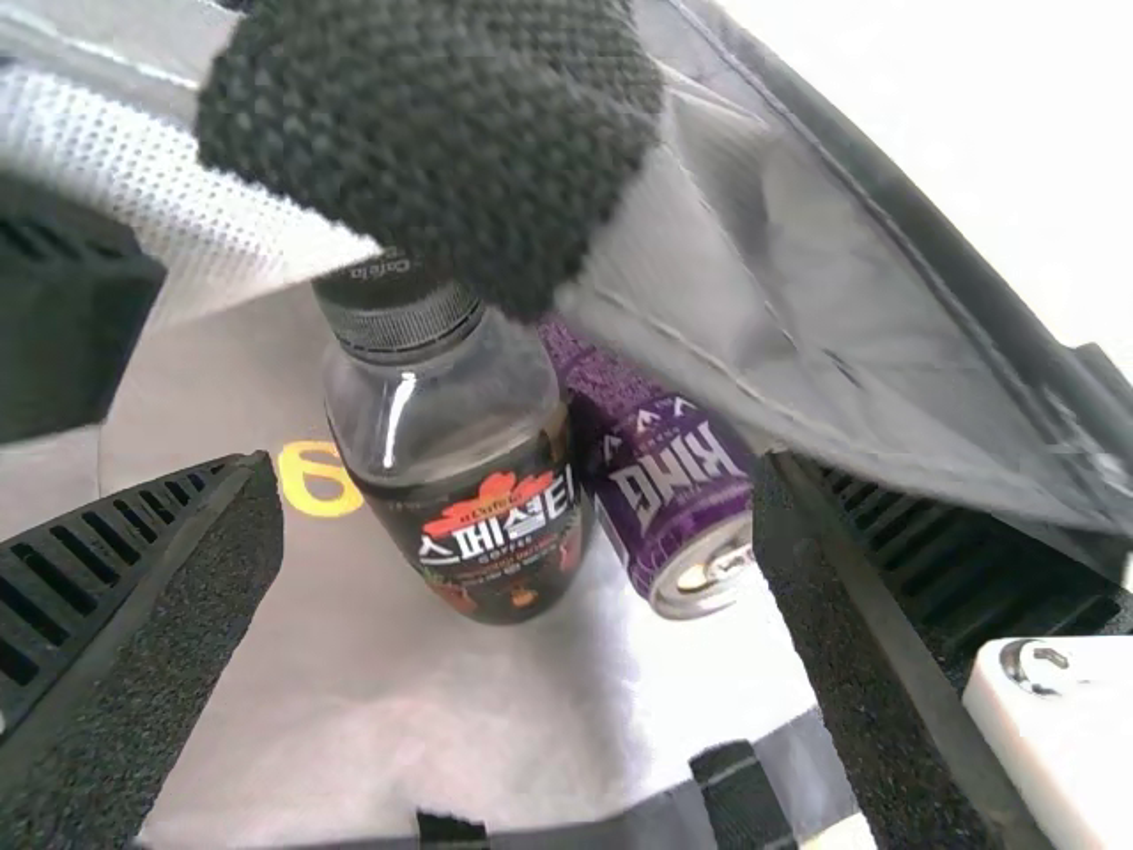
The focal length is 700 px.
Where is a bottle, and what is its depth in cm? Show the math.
Pixel: (471, 479)
Edges: (348, 476), (563, 397)
Size in pixels = sqrt((563 - 348)^2 + (476 - 397)^2) = 229 px
True size ≈ 6.6 cm
Depth = focal length * true size / size in pixels = 700 * 6.6 / 229 = 20.2 cm
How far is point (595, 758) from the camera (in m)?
0.252
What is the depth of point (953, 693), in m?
0.065
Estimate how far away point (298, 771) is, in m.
0.249
